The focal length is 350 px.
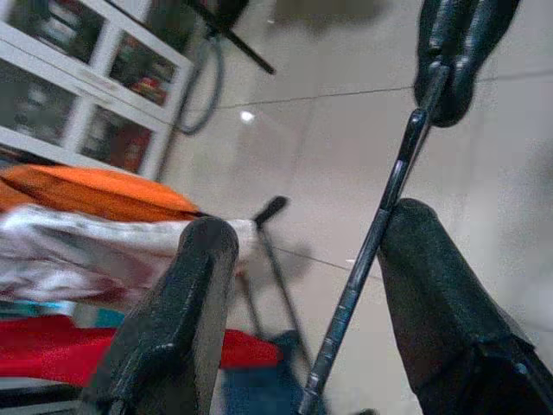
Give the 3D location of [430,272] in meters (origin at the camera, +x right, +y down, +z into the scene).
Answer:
(0.031, 0.013, 0.072)

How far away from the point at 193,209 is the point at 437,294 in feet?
2.216

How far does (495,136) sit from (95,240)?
2.954ft

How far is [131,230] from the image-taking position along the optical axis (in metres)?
0.614

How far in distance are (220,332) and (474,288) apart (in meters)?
0.059

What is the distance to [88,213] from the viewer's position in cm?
65.6

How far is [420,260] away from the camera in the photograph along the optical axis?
0.076 meters

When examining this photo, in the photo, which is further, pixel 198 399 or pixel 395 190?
pixel 395 190

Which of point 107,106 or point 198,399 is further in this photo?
point 107,106

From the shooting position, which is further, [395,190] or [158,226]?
[158,226]

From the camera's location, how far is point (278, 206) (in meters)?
1.173

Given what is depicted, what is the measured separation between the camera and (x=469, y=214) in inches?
32.55

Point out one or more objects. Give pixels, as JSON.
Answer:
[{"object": "metal hanger", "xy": [380, 216]}]

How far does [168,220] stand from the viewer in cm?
70.1

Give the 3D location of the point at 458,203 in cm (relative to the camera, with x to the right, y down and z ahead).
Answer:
(43.7, -1.7, 84.7)

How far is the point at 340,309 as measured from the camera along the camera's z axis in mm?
107

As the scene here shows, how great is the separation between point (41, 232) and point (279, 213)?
0.756 metres

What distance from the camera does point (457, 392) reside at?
2.47 inches
